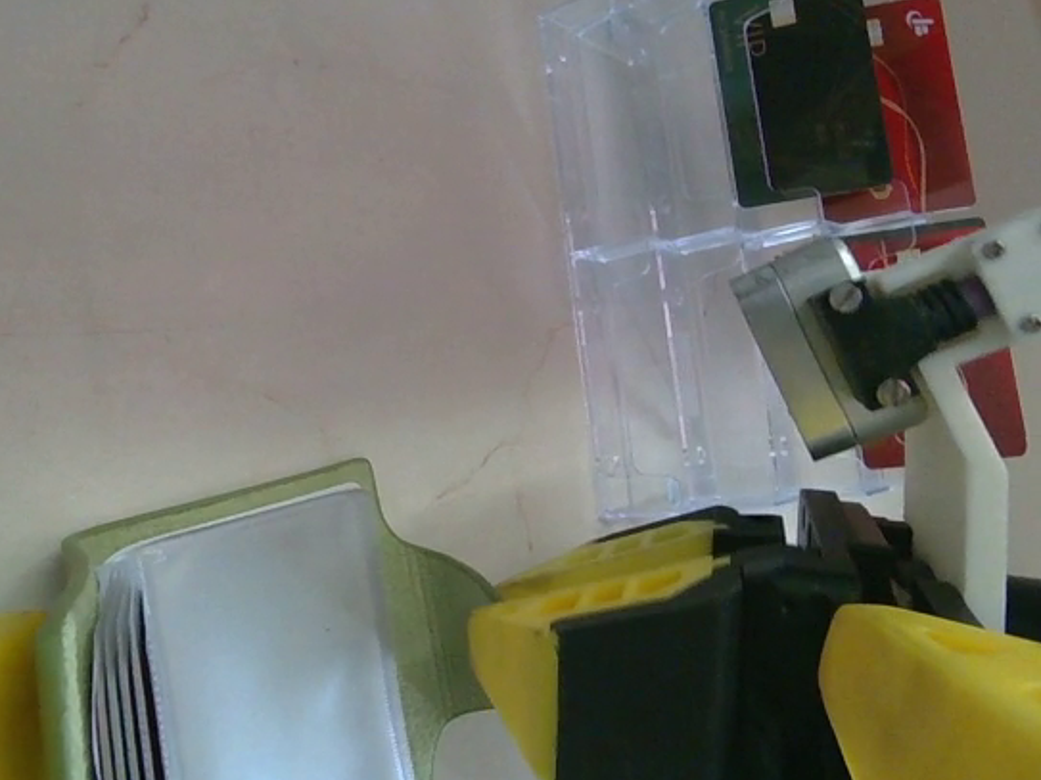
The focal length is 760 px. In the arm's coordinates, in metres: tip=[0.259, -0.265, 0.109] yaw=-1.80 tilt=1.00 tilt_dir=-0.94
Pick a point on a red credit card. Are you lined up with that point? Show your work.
Red credit card: pixel (913, 62)
Spot straight below the gripper: (145, 612)
Error right in the picture ~ 0.236 m
Error up in the picture ~ 0.187 m
Picture right, in the arm's axes = (cos(yaw), sin(yaw)) = (cos(-1.80), sin(-1.80)) = (-0.227, -0.974)
Picture up, in the arm's axes = (-sin(yaw), cos(yaw)) = (0.974, -0.227)
Move = error right * picture right + error up * picture up = 0.236 * (-0.227, -0.974) + 0.187 * (0.974, -0.227) = (0.129, -0.272) m
Target = tip + move = (0.259, -0.265) + (0.129, -0.272) = (0.388, -0.537) m
Length of the move = sqrt(0.129**2 + (-0.272)**2) = 0.301 m
Lined up (within 0.02 m)? 0.301 >= 0.02, so no
